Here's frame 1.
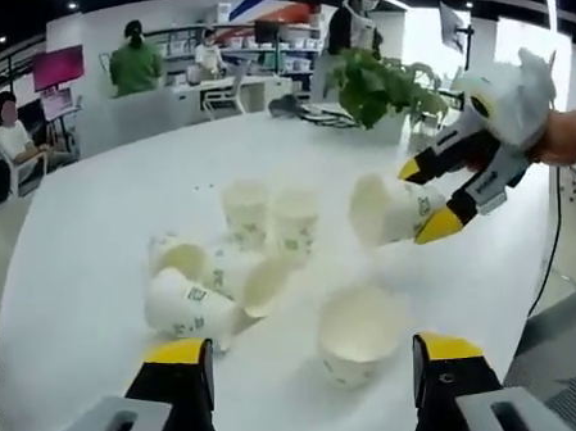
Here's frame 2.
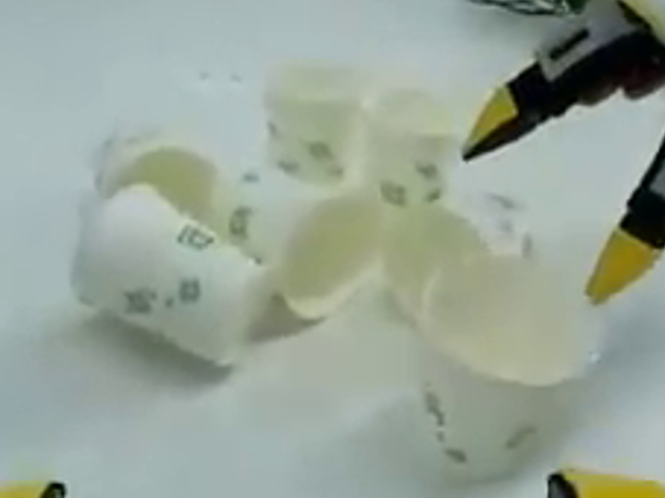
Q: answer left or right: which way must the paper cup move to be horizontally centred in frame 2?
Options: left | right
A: right
